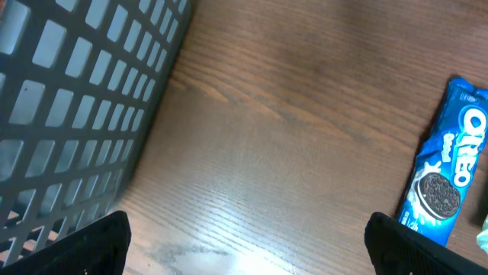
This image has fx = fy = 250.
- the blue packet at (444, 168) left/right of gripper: right
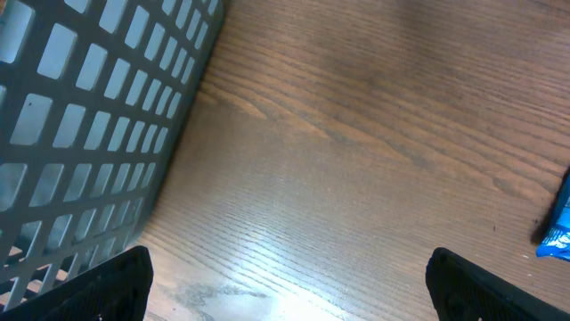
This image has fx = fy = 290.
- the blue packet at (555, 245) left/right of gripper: right
